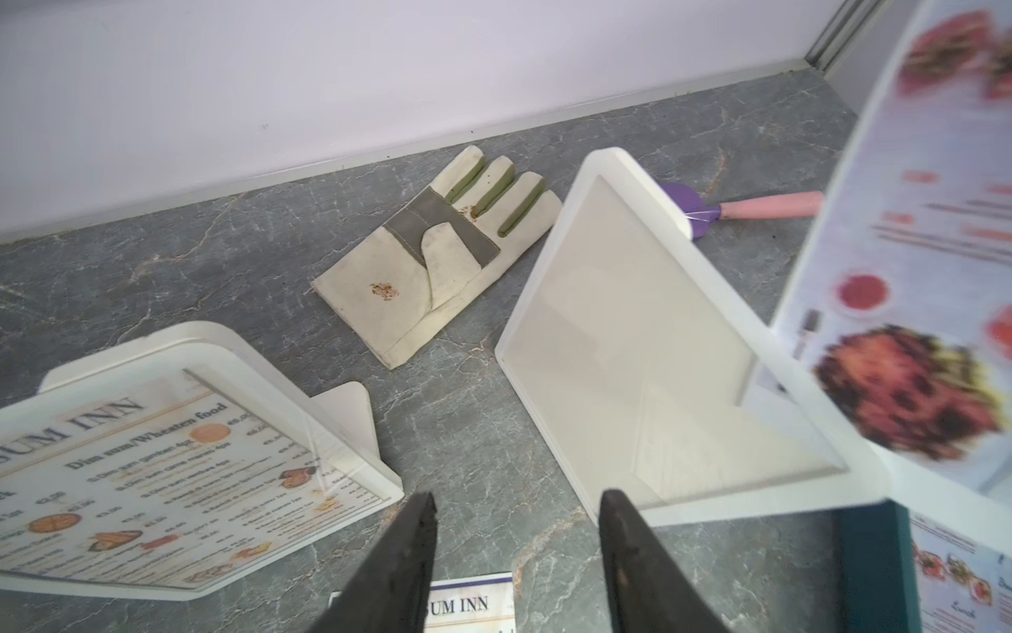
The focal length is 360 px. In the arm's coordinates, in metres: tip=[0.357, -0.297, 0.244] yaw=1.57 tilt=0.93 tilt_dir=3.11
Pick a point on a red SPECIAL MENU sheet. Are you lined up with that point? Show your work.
Red SPECIAL MENU sheet: pixel (894, 317)
Where the gripper would land, going straight down: (499, 503)
Error right in the image ~ 0.113 m
Error up in the image ~ 0.048 m
Image right, in the arm's axes = (cos(yaw), sin(yaw)) = (cos(1.57), sin(1.57)) = (0.001, 1.000)
Image up, in the arm's axes = (-sin(yaw), cos(yaw)) = (-1.000, 0.001)
Move = error right * image right + error up * image up = 0.113 * (0.001, 1.000) + 0.048 * (-1.000, 0.001) = (-0.048, 0.113) m
New position = tip + move = (0.357, -0.297) + (-0.048, 0.113) = (0.309, -0.184) m
Distance to move = sqrt((-0.048)**2 + 0.113**2) = 0.123 m
Lined up (within 0.02 m)? 0.123 >= 0.02, so no
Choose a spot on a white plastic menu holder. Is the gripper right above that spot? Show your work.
White plastic menu holder: pixel (177, 469)
Where the gripper would land, going straight down: (499, 503)
Error right in the image ~ -0.155 m
Error up in the image ~ 0.015 m
Image right, in the arm's axes = (cos(yaw), sin(yaw)) = (cos(1.57), sin(1.57)) = (0.001, 1.000)
Image up, in the arm's axes = (-sin(yaw), cos(yaw)) = (-1.000, 0.001)
Move = error right * image right + error up * image up = -0.155 * (0.001, 1.000) + 0.015 * (-1.000, 0.001) = (-0.015, -0.155) m
New position = tip + move = (0.357, -0.297) + (-0.015, -0.155) = (0.342, -0.452) m
Distance to move = sqrt((-0.015)**2 + (-0.155)**2) = 0.156 m
Lined up (within 0.02 m)? 0.156 >= 0.02, so no
